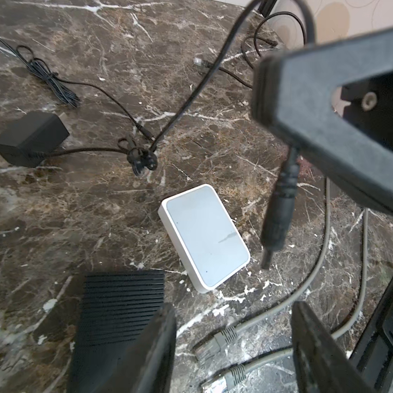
fingertips to the black barrel plug seen at 278,212, full move in tool frame pls
[centimeters] Number only. Count right and down and forward as positive.
[1.5, -4.8, -0.2]
Identify whether the switch seen at 205,234 is left or right of the gripper in the image.
left
How far apart are the jaw tips and the black ribbed box seen at 117,307, in centimeters? Number only.
14.5
How far are the pincers' tips from the black power adapter seen at 28,137, in centimeters? Number only.
24.3
